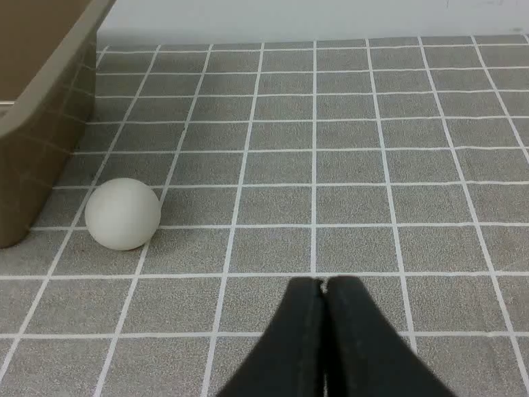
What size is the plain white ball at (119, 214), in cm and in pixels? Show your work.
Physical size ≈ 4.0 cm
Opposite edges: (84, 214), (160, 214)
Size in pixels = 160 - 84 = 76 px
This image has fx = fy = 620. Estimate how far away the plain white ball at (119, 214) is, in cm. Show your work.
Depth = focal length × physical size / size in pixels = 620 × 4.0 / 76 = 32.6 cm
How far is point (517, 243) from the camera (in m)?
0.353
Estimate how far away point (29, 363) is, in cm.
29.6
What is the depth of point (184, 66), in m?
0.545
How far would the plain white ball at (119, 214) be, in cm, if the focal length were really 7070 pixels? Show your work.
Depth = focal length × physical size / size in pixels = 7070 × 4.0 / 76 = 372.1 cm
